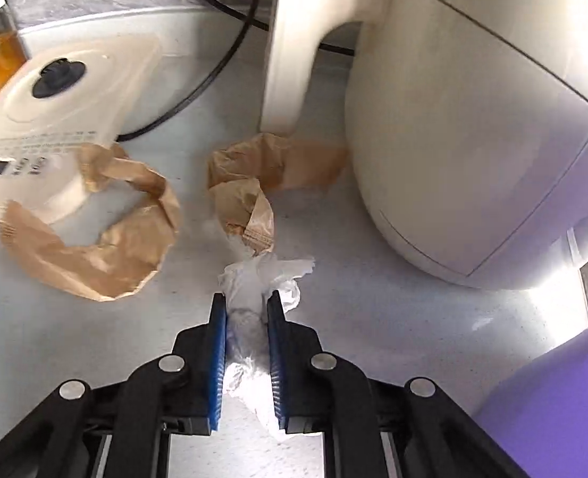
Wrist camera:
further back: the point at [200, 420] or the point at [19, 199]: the point at [19, 199]
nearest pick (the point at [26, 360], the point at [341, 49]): the point at [26, 360]
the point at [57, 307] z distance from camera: 14.2 centimetres
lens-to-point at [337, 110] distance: 24.7 centimetres
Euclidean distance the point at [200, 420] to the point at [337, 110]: 23.9 centimetres
